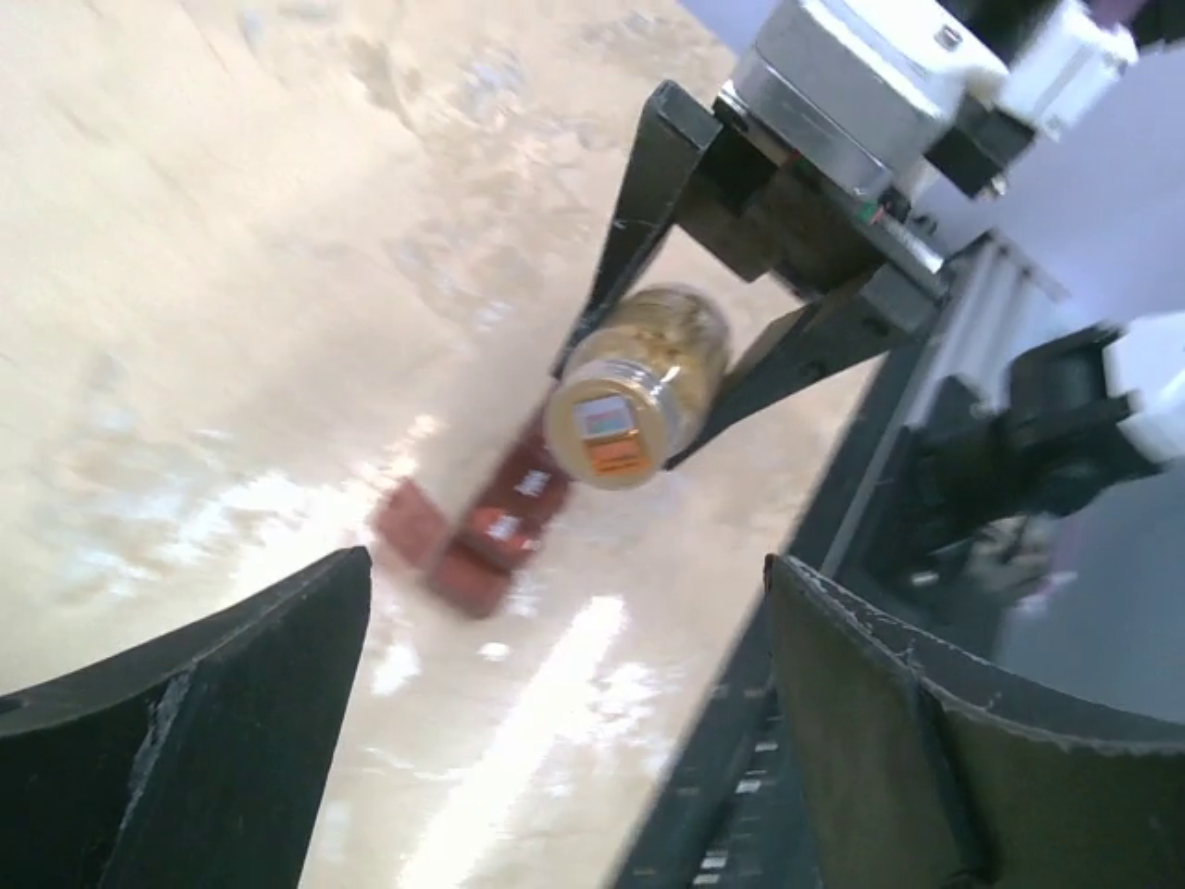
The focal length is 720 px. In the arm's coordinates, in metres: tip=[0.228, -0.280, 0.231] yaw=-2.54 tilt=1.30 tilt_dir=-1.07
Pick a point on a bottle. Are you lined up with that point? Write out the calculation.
Bottle: pixel (632, 399)
Where the gripper would land if lowered straight down: (418, 693)
Gap right in the image ≈ 0.032 m
Gap up in the image ≈ 0.064 m
Image right, in the arm's axes = (cos(yaw), sin(yaw)) = (cos(-2.54), sin(-2.54)) = (-0.824, -0.566)
Image up, in the arm's axes = (-sin(yaw), cos(yaw)) = (0.566, -0.824)
Move = gap right × image right + gap up × image up = 0.032 × (-0.824, -0.566) + 0.064 × (0.566, -0.824) = (0.010, -0.071) m
Target = tip + move = (0.228, -0.280) + (0.010, -0.071) = (0.238, -0.351) m
Distance to move = √(0.010² + (-0.071)²) = 0.072 m
Lined up (within 0.02 m)? 0.072 ≥ 0.02, so no
